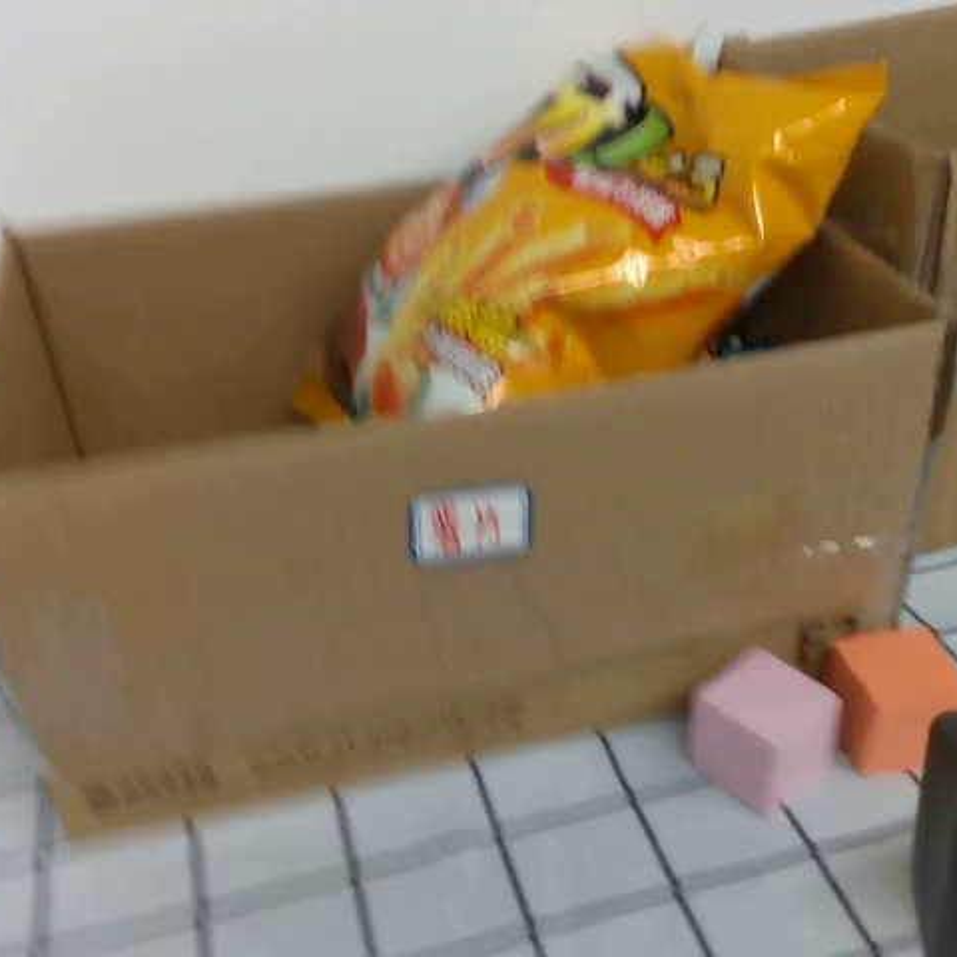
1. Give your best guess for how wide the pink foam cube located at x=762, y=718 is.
5.6 cm
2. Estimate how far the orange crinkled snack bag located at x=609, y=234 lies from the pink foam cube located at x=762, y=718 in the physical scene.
17.8 cm
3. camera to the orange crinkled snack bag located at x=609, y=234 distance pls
43.1 cm
